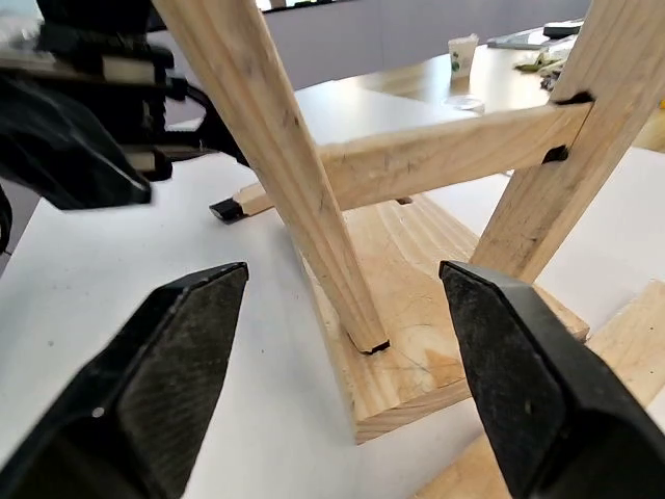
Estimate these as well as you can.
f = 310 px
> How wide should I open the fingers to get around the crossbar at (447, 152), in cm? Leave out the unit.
2
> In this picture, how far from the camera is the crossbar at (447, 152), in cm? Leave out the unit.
10
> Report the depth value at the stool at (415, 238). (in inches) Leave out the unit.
10
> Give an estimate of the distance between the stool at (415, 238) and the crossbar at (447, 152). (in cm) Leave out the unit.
15
